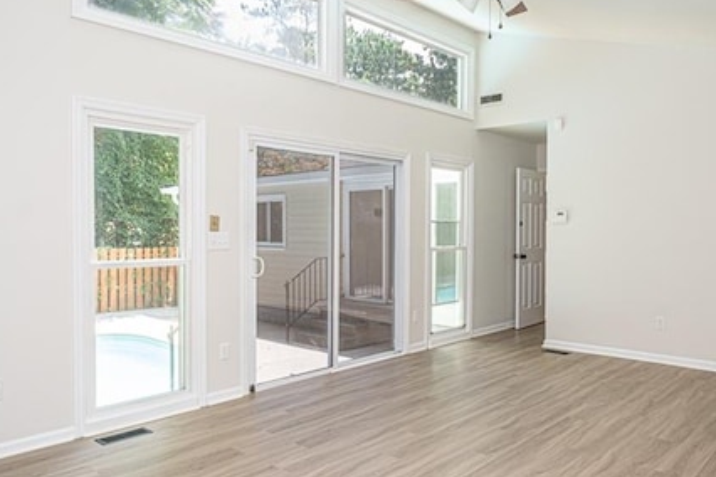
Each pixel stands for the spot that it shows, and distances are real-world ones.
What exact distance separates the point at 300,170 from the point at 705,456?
369cm

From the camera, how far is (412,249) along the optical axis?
6.07 meters

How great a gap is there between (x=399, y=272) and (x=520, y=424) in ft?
7.87

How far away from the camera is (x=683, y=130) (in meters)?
5.31

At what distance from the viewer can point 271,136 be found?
4812 mm

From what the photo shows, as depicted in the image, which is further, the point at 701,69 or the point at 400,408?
the point at 701,69

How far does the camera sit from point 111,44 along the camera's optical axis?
12.9ft

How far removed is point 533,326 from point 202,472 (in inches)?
210

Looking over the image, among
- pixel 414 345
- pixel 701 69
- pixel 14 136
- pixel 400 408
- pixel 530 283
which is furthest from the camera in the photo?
pixel 530 283

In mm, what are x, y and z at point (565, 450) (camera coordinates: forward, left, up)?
(3400, -1249, -1278)

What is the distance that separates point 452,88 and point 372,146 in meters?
1.72

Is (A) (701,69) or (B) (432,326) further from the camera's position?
(B) (432,326)

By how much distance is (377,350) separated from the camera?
5.90 m

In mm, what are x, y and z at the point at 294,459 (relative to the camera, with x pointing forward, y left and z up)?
(3396, 350, -1264)

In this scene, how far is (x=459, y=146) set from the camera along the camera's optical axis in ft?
21.8

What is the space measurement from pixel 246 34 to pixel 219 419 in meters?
2.88

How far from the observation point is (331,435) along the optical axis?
148 inches

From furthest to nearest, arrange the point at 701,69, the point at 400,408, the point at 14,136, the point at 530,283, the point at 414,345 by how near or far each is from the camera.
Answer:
1. the point at 530,283
2. the point at 414,345
3. the point at 701,69
4. the point at 400,408
5. the point at 14,136

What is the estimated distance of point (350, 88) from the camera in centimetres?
543

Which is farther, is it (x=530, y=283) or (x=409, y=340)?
(x=530, y=283)

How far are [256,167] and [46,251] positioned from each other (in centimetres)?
161

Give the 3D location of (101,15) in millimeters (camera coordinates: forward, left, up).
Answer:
(3885, 1570, 1378)

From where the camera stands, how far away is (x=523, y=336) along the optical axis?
22.7 feet
